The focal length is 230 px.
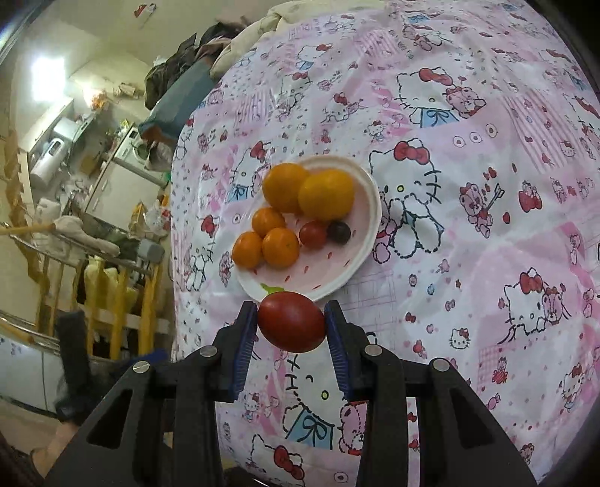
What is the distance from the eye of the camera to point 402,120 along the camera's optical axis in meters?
0.231

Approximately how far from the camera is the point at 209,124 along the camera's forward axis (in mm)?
488

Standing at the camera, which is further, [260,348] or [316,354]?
[260,348]

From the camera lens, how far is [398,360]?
7.0 cm

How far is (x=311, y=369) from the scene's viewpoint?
0.688 ft

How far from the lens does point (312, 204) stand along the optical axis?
23.3cm

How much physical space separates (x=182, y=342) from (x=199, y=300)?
0.080 metres

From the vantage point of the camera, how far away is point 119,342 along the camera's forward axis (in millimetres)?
1170

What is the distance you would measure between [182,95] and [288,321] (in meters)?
0.700

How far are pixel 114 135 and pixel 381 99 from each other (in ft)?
10.135

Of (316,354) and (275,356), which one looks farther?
(275,356)

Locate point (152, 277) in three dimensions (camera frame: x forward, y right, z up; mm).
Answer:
(1386, -950, -192)

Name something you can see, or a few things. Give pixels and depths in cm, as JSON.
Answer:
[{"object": "white plate", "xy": [365, 195], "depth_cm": 23.2}, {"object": "dark berry", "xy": [338, 231], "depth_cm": 23.7}, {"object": "small red tomato", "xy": [313, 234], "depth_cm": 24.5}, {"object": "red plum tomato", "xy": [291, 326], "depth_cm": 10.9}, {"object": "pink cartoon-cat quilt", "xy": [469, 232], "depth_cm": 16.2}]

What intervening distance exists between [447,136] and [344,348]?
0.243 m

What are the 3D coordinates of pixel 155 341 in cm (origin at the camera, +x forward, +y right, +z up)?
(132.0, -93.8, -64.1)

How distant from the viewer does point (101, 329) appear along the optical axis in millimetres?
1424

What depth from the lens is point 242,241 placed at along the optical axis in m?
0.270

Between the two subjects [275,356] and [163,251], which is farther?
[163,251]
